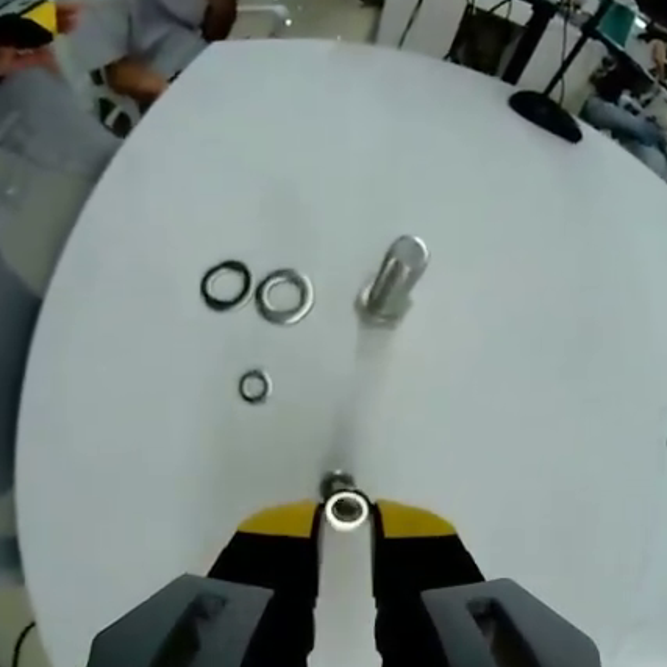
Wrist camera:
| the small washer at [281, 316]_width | 3.4 cm |
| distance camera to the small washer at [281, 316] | 19.4 cm |
